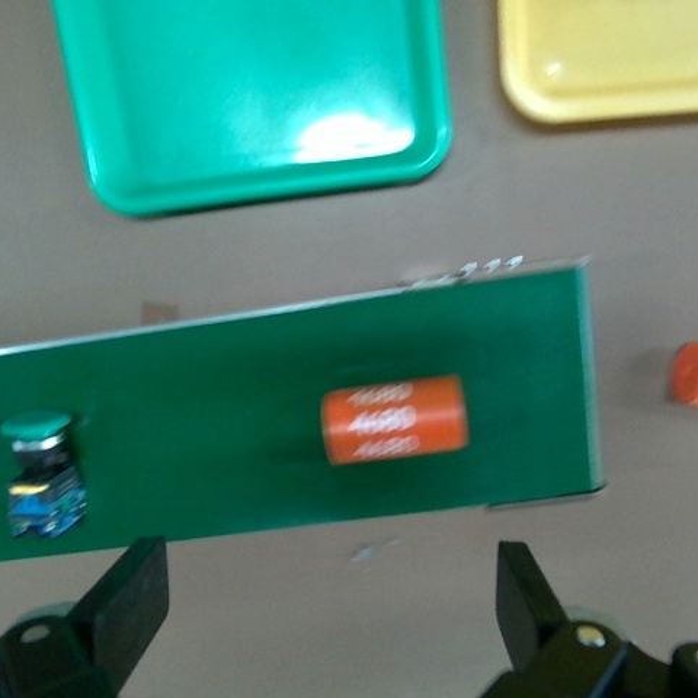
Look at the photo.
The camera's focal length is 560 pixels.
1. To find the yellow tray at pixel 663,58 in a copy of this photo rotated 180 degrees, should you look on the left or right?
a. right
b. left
b
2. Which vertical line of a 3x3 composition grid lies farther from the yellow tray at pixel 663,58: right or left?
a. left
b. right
a
